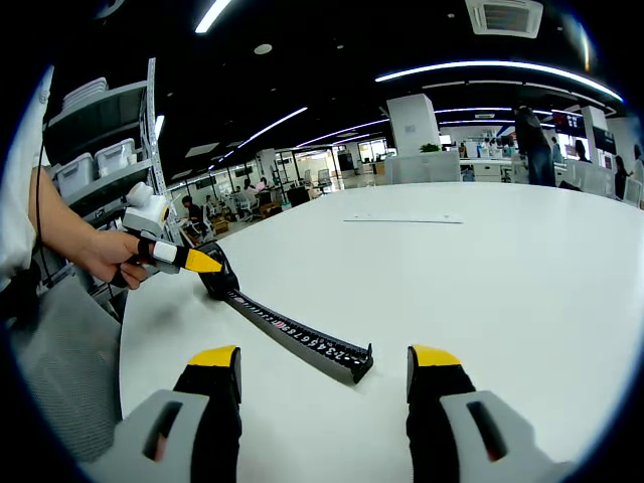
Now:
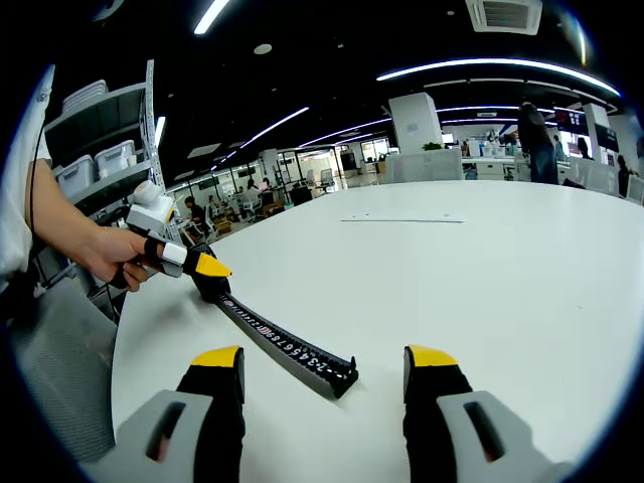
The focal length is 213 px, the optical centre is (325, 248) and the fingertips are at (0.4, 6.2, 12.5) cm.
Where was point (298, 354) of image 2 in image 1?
[315, 345]
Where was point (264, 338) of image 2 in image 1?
[280, 331]
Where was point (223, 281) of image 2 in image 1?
[232, 279]
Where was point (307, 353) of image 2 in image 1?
[324, 344]
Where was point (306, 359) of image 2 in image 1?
[324, 349]
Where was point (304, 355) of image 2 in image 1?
[321, 346]
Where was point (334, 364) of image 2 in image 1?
[351, 352]
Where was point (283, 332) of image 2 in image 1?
[298, 325]
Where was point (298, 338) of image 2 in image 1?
[314, 330]
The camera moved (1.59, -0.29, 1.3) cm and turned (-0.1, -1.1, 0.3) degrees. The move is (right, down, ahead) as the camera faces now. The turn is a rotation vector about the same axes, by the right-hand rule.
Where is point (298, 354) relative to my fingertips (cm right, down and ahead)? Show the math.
Same point in image 1: (315, 345)
Lens distortion: small
Without the rotation = (315, 345) rotated by (0.1, 1.1, -0.3) degrees = (320, 345)
Shift in x = 320 - 298 = 22 px
Pixels from centre = 320 - 325 = -5 px
Depth = (focal length * move right - pixels from centre * move ahead) / shift = (213 * 1.59 - (-5) * 1.3) / 22 = (338.67 - (-6.5)) / 22 = 345.17 / 22 = 15.7 cm
Right of the camera ~ -2.2 cm
Down from the camera ~ 8.6 cm
From the fingertips = (right, down, depth) - fingertips = (-2.2, 8.6, 15.7) - (0.4, 6.2, 12.5) = (-2.6, 2.4, 3.2) cm
Would the fingertips close on that exact spot? no
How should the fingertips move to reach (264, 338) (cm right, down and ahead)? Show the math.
Same point in image 1: (280, 331)
Lens distortion: too large to triangulate
Depth by eye ~ 17.5 cm
Right of the camera ~ -5.6 cm
Down from the camera ~ 8.1 cm
From the fingertips = (right, down, depth) - fingertips = (-5.6, 8.1, 17.5) - (0.4, 6.2, 12.5) = (-6.0, 1.9, 5.0) cm
Would the fingertips close on that exact spot? no
